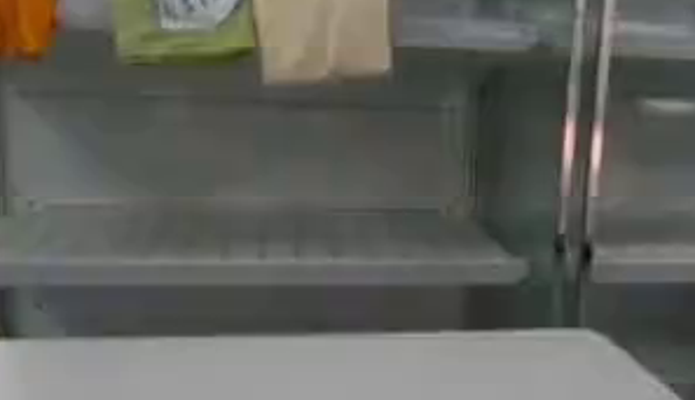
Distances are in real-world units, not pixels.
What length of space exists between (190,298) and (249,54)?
59.5 centimetres

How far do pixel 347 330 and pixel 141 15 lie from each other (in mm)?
737

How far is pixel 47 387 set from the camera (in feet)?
1.82

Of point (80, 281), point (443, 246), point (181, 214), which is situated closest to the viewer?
point (80, 281)

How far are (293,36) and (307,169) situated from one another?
44.5 cm

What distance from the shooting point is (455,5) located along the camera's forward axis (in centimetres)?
155.9

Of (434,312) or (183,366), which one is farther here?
(434,312)

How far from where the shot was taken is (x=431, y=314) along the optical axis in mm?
1590

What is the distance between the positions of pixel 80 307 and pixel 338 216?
52.7cm

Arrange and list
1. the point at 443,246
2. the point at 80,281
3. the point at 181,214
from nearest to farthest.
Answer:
the point at 80,281, the point at 443,246, the point at 181,214

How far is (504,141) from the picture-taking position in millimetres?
1500

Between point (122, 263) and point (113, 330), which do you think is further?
point (113, 330)

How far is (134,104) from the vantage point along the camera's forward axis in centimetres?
153.3

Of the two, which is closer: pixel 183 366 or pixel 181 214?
pixel 183 366

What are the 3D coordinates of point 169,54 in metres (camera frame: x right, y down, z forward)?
(-0.240, -0.194, 1.142)

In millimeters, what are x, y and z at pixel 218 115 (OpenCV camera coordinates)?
(-237, -153, 1543)

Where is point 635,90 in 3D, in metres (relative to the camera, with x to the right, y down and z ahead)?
(0.588, -0.225, 1.564)

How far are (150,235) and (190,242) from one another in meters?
0.09

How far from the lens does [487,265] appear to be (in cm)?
123.0

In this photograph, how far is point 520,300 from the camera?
1.35m

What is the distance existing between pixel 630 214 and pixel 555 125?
1.741 ft

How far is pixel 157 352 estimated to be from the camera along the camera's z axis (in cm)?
62.8

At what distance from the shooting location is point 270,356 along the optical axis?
0.62 m
